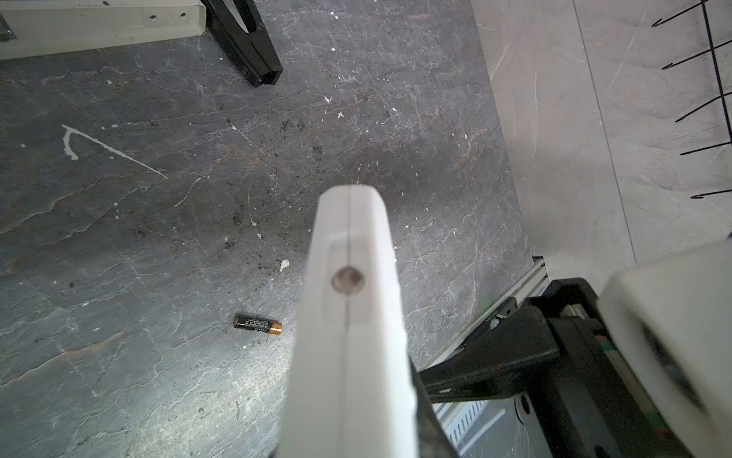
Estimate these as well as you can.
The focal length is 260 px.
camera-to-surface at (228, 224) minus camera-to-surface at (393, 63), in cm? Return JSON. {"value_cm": -18.7}
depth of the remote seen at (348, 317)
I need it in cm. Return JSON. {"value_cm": 5.9}
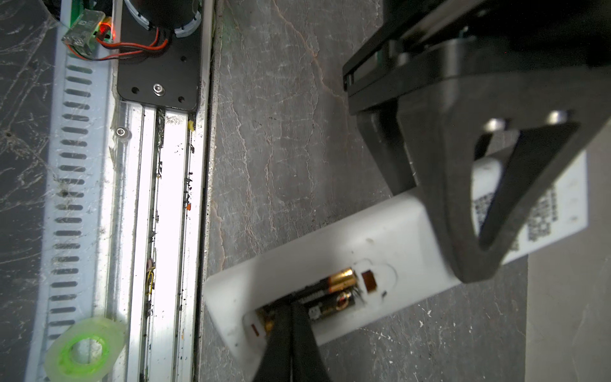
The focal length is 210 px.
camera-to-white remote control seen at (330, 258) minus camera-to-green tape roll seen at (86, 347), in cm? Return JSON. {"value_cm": -10.8}
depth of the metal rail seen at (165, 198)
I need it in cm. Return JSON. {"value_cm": 22.6}
